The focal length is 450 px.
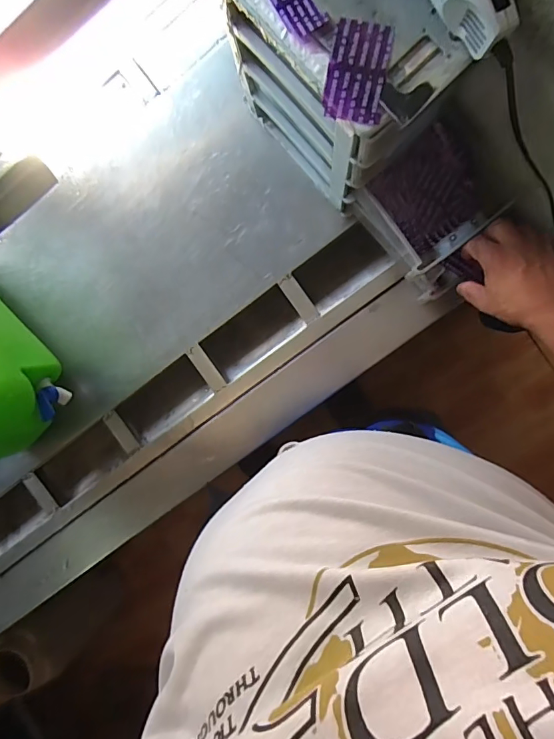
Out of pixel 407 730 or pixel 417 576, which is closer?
pixel 407 730

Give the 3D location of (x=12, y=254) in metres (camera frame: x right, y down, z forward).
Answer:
(-0.413, -0.179, 0.694)

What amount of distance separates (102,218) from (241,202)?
21.5 centimetres

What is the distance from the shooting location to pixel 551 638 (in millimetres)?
151

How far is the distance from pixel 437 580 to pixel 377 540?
51mm

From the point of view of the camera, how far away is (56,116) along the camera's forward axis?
688mm

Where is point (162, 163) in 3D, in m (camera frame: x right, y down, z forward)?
(-0.169, -0.304, 0.656)

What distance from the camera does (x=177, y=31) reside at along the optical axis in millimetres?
652

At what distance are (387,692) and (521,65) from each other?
19.24 inches

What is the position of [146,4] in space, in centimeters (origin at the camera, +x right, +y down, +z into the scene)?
(-19.2, -53.9, 65.7)

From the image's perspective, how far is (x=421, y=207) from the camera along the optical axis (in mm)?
545

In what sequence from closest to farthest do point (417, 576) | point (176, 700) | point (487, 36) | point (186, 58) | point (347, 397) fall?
1. point (417, 576)
2. point (176, 700)
3. point (487, 36)
4. point (186, 58)
5. point (347, 397)

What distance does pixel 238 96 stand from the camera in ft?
2.079

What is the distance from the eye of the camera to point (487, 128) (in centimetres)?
48.4

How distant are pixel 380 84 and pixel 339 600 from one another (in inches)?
15.49

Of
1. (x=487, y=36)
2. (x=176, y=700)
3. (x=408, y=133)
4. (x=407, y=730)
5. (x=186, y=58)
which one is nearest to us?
(x=407, y=730)

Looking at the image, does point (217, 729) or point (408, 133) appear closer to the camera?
point (217, 729)

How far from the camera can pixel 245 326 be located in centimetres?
73.3

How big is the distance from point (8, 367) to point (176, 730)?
471mm

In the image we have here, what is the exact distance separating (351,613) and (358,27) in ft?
1.443

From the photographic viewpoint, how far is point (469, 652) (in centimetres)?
15.9

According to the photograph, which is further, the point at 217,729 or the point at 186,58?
the point at 186,58

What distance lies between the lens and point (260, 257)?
643 millimetres
